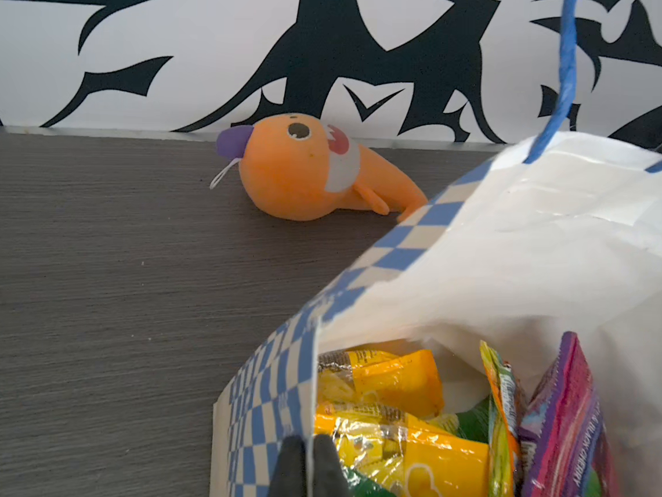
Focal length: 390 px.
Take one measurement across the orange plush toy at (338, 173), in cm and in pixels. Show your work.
Physical span ≈ 20.8 cm
Edges: (222, 156), (416, 185)
Apparent span = sqrt((416 - 222)^2 + (185 - 156)^2) = 196 px
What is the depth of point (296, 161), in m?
0.362
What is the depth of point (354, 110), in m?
0.527
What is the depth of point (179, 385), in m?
0.332
